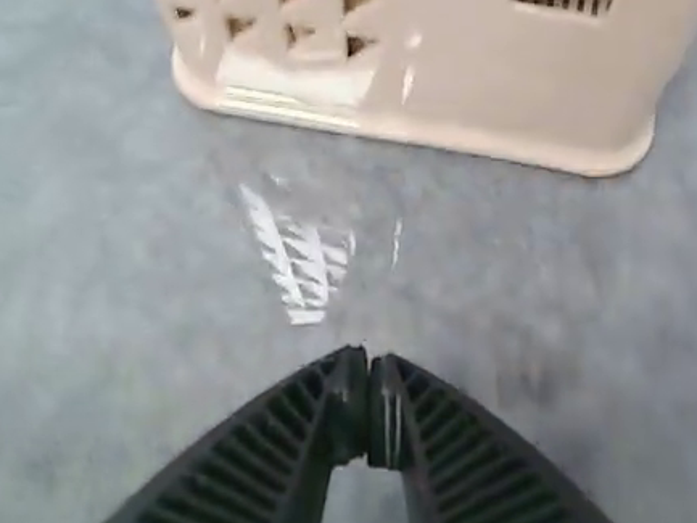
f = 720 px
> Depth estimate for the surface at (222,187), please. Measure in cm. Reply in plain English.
The surface at (222,187) appears at a camera distance of 20.3 cm.
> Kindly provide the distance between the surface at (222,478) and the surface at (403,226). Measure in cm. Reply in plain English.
The distance separating the surface at (222,478) and the surface at (403,226) is roughly 10.9 cm.
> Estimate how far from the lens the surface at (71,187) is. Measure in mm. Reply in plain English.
The camera sees the surface at (71,187) at a depth of 204 mm.
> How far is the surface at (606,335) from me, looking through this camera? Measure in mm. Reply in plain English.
The distance from the camera to the surface at (606,335) is 179 mm.
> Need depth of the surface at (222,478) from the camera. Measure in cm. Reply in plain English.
The estimated depth of the surface at (222,478) from the camera is 9.8 cm.
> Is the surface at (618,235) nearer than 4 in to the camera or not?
No
